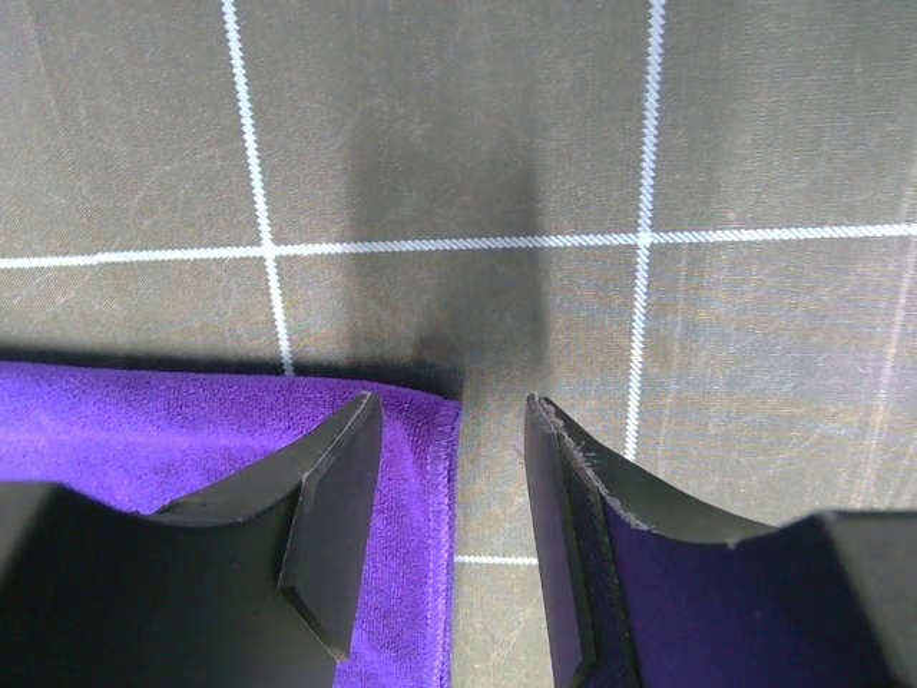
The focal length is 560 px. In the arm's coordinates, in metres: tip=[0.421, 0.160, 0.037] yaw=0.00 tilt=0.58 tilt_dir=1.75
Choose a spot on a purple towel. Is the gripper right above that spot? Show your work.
Purple towel: pixel (132, 437)
Going straight down, the gripper lands at: (459, 382)
Error right in the picture ≈ -0.103 m
Error up in the picture ≈ -0.021 m
Picture right, in the arm's axes = (cos(yaw), sin(yaw)) = (cos(0.00), sin(0.00)) = (1.000, 0.000)
Picture up, in the arm's axes = (-sin(yaw), cos(yaw)) = (0.000, 1.000)
Move = error right × picture right + error up × picture up = -0.103 × (1.000, 0.000) + (-0.021) × (0.000, 1.000) = (-0.103, -0.021) m
Goal = tip + move = (0.421, 0.160) + (-0.103, -0.021) = (0.318, 0.139) m
Distance to move = √((-0.103)² + (-0.021)²) = 0.105 m
Lined up (within 0.02 m)? 0.105 ≥ 0.02, so no
